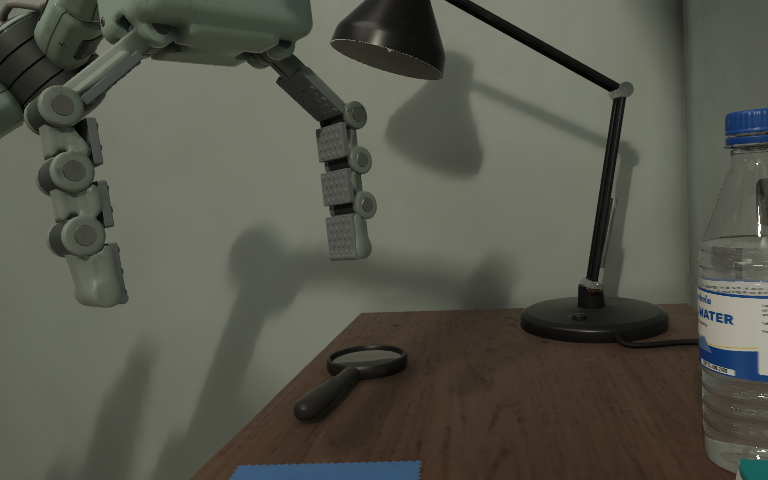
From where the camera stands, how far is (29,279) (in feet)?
3.436

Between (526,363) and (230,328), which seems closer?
(526,363)

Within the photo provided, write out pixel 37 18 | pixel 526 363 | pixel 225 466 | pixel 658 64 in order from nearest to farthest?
pixel 225 466 → pixel 37 18 → pixel 526 363 → pixel 658 64

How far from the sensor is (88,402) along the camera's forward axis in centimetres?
105.2

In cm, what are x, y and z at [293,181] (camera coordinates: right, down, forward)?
(-14.0, -9.1, 92.9)

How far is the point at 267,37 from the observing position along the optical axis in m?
0.270

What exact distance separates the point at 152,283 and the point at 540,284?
0.627 meters

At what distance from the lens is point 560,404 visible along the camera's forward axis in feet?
1.602

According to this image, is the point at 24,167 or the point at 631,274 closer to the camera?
the point at 631,274

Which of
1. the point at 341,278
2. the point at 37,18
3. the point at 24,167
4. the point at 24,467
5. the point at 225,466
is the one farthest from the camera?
the point at 24,467

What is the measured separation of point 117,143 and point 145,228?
5.75 inches

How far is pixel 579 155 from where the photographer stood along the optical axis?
83.9 cm

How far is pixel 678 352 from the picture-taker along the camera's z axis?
595 millimetres

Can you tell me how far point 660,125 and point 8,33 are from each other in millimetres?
755

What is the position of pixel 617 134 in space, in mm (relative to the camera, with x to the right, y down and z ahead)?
(270, -122, 692)

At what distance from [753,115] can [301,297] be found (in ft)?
2.347

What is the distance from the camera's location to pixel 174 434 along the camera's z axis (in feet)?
3.358

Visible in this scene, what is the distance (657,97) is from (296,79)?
66.8 cm

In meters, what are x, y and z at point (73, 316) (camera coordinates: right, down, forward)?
(-0.538, 0.133, 1.038)

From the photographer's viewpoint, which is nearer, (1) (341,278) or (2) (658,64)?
(2) (658,64)

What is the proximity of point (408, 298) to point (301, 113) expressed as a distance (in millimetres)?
326

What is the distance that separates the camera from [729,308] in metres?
0.346

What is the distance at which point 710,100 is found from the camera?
70.2 cm
